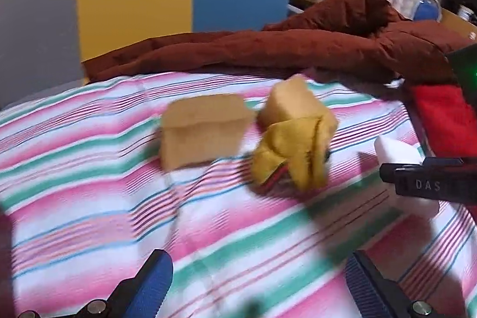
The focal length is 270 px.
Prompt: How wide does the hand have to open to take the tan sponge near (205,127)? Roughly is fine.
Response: 8 cm

